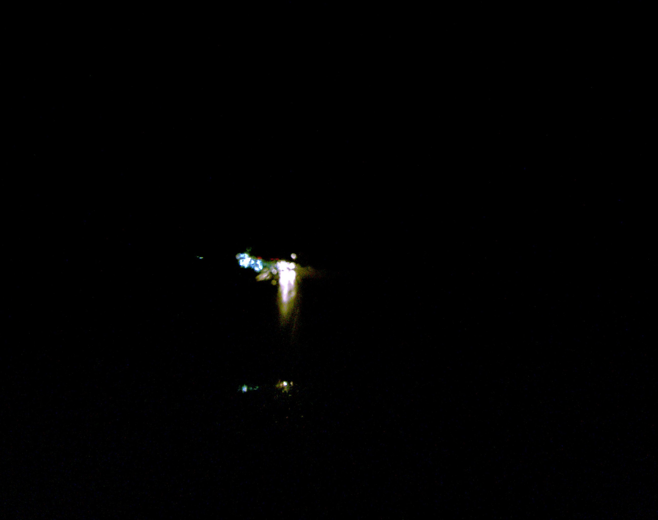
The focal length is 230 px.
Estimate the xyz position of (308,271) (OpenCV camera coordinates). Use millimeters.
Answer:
(-2930, 1217, 30310)

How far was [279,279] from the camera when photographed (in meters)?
21.7

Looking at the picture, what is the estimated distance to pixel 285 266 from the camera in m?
33.4

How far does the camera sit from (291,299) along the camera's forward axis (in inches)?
405

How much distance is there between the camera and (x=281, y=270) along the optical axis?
34.6 m

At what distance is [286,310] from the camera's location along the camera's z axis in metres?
8.06

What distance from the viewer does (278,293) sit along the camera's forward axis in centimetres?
1264

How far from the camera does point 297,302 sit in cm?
964

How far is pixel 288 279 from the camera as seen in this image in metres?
21.0

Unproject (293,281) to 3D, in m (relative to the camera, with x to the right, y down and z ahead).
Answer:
(-2.94, 1.57, 18.68)

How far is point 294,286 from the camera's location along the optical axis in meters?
15.9

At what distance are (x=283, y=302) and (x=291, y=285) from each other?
22.5 ft

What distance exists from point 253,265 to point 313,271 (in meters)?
21.7

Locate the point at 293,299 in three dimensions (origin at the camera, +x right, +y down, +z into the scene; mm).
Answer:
(-1674, 1652, 10361)
